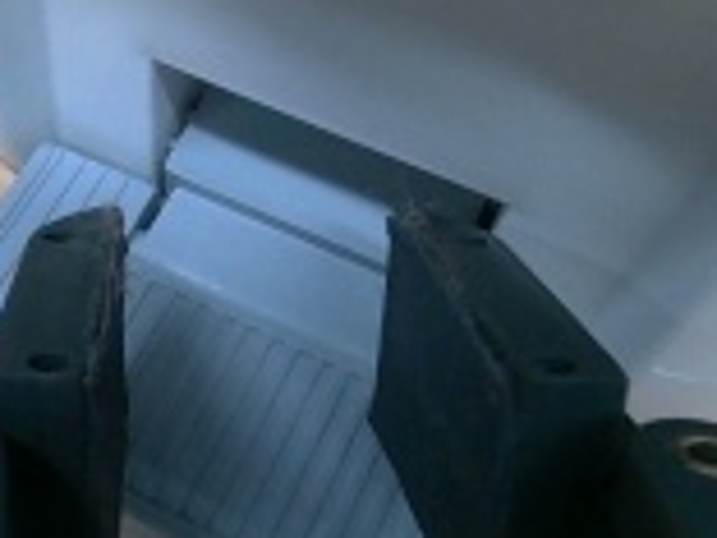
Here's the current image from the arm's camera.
What's the distance from my viewpoint to the ribbed grey foot pedal located at (245, 406)?
Answer: 4.1 in
Need depth of the surface at (222, 485) from the camera.
Answer: 4.3 in
what depth is the surface at (264, 305) at
Answer: 4.5 in
Determine whether the surface at (140, 126) is positioned farther from the camera than the surface at (425, 383).
Answer: yes
How far would I have to move to get from the ribbed grey foot pedal located at (245, 406) to the surface at (112, 328) in a straight line?
Answer: 1.0 in
Work out how far the surface at (397, 379) is from the camera's viewpoint.
Answer: 3.7 in
What distance separates the surface at (512, 48) from the camera?
Answer: 3.3 in
